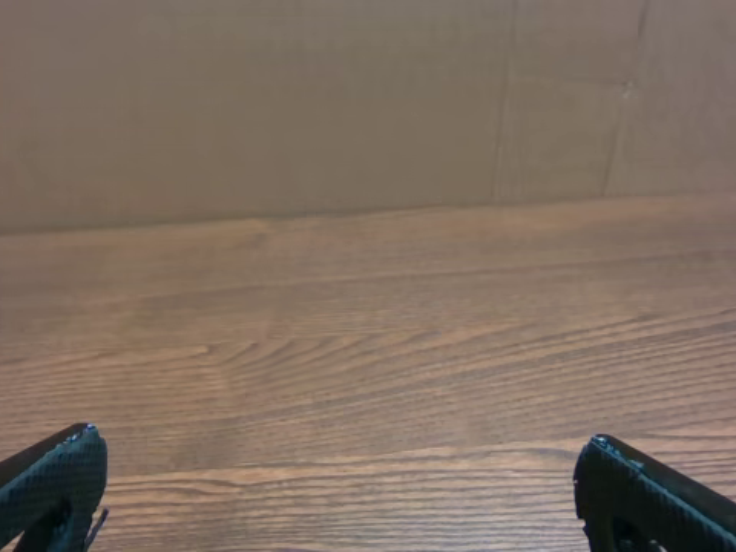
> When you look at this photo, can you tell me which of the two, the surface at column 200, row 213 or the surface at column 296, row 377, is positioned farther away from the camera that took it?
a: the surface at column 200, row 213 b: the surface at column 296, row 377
a
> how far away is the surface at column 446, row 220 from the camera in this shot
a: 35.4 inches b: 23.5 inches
b
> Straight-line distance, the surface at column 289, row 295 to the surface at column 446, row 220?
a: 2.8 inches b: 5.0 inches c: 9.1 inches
c
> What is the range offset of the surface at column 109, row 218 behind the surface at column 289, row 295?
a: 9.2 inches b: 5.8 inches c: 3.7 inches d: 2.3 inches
b
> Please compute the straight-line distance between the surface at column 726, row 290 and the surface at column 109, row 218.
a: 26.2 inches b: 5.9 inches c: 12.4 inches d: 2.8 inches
a
